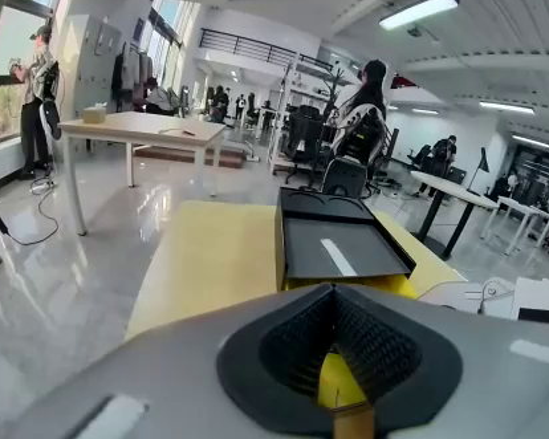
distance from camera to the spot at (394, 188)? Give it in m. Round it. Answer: 6.0
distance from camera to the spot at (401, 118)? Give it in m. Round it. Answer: 7.4
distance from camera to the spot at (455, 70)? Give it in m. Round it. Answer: 3.4
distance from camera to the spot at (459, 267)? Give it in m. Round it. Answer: 2.5
